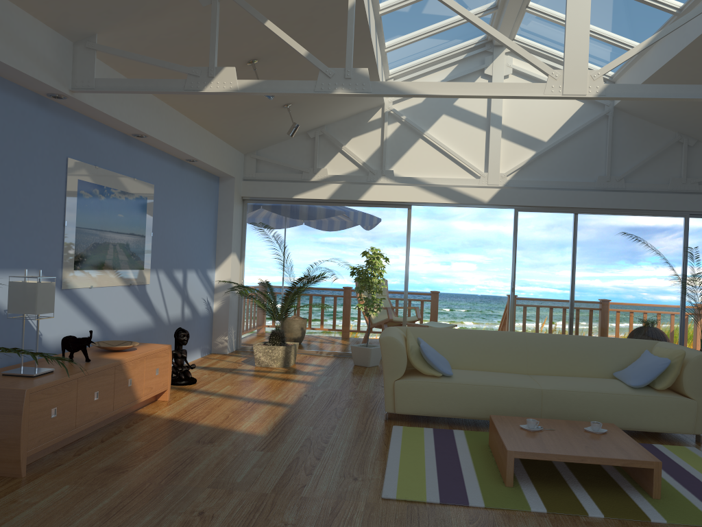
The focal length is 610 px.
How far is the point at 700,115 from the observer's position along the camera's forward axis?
6.65 meters

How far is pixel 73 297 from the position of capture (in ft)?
14.7

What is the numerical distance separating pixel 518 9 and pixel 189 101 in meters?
3.61

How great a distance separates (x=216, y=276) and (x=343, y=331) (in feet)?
5.75

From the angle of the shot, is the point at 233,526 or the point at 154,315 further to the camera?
the point at 154,315

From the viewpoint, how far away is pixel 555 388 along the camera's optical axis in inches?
176

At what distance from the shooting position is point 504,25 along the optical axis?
6921 millimetres

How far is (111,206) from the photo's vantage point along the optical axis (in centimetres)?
496

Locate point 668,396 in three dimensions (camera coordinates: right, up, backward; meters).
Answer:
(2.29, -0.96, -4.37)

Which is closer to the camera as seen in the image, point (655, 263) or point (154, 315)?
point (154, 315)

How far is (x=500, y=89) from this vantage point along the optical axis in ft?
12.1

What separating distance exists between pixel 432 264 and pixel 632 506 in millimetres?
11190

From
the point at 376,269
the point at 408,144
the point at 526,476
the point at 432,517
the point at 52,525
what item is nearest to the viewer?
the point at 52,525

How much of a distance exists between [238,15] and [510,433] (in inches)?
133

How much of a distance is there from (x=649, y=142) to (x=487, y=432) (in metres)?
4.86

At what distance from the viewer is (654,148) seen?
7416 mm

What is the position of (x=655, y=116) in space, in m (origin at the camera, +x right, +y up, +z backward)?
(3.59, 1.74, -7.18)

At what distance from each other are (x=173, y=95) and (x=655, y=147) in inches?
223

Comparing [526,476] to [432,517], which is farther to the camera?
[526,476]

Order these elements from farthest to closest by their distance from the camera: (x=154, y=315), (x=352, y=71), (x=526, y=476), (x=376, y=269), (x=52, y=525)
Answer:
(x=376, y=269), (x=154, y=315), (x=352, y=71), (x=526, y=476), (x=52, y=525)

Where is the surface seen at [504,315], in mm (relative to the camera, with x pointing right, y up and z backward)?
(2546, -860, -10102)

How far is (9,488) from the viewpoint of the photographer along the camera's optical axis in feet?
9.81

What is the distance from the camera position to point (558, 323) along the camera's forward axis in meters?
7.49
